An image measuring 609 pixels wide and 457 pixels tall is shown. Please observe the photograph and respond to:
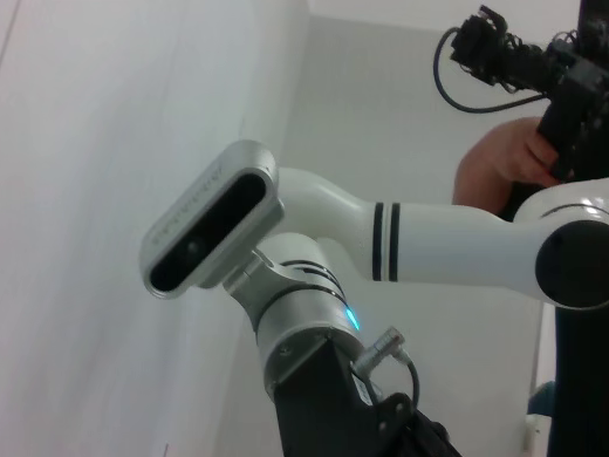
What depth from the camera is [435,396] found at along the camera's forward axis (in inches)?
60.95

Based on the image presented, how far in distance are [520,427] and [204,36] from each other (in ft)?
3.41

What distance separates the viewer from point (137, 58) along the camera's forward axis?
873 millimetres

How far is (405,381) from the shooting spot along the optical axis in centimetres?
155.7

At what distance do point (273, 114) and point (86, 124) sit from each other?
2.701 feet

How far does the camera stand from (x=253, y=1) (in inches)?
51.56

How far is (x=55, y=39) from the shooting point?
27.24 inches

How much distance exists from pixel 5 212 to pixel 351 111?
1178 millimetres

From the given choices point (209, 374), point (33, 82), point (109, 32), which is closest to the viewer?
point (33, 82)

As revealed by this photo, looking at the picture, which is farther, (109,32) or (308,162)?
(308,162)

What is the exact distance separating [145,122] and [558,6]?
1277mm

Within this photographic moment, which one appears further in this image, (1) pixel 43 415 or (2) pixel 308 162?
(2) pixel 308 162

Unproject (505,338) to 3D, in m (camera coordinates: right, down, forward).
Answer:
(0.439, 0.241, 1.588)

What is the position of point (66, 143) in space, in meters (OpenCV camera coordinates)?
(-0.248, -0.088, 0.738)

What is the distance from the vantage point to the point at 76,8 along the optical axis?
28.50 inches

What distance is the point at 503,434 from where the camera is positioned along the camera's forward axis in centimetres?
153.2

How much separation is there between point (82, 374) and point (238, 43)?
0.66 m

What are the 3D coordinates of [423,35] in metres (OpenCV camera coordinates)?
(0.290, -0.472, 1.787)

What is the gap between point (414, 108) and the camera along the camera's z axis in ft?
5.69

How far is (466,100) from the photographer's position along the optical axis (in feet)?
5.72

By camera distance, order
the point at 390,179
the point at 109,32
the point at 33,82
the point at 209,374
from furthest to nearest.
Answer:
the point at 390,179 → the point at 209,374 → the point at 109,32 → the point at 33,82

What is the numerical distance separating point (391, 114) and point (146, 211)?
2.981 feet

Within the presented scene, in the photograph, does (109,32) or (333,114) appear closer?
(109,32)
